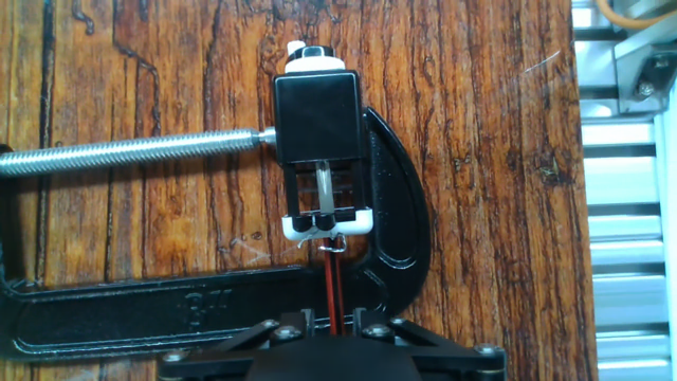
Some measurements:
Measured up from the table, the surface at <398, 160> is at 17 millimeters.
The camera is 313 millimeters above the table.
